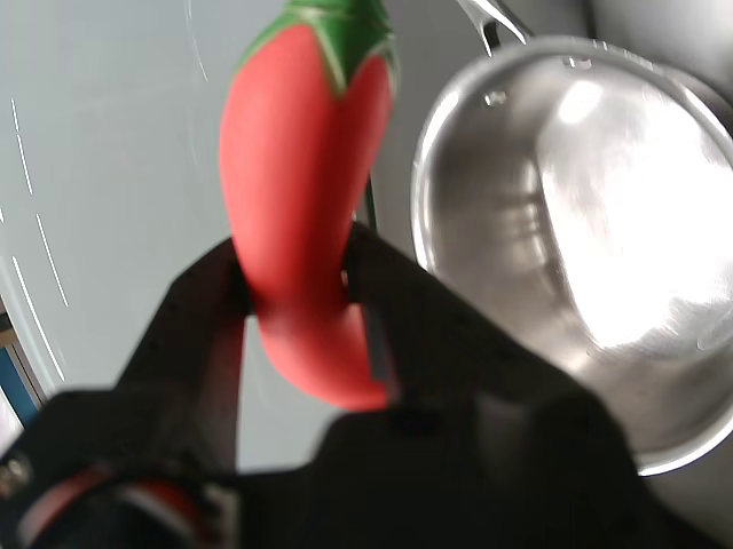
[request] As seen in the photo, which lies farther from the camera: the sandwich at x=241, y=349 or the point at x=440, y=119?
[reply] Not in this picture
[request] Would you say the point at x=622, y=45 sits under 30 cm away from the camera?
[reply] Yes
